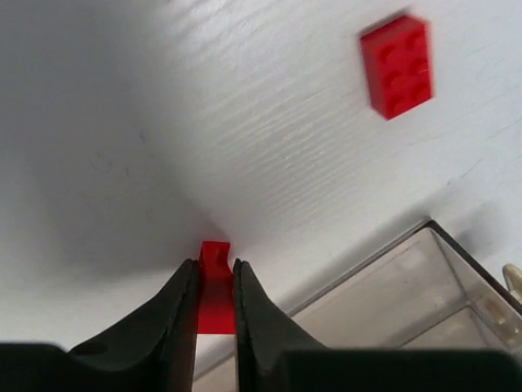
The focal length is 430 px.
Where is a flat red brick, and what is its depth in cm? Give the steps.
Position in the image: (397, 66)
Opposite edges: (391, 19), (408, 111)
Size in pixels = sqrt((408 - 391)**2 + (111 - 19)**2) = 94 px
Physical size ~ 2.6 cm
Distance from the camera = focal length * physical size / size in pixels = 430 * 2.6 / 94 = 11.9 cm
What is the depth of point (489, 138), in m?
0.156
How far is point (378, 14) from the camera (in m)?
0.116
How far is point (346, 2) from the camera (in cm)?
11.1
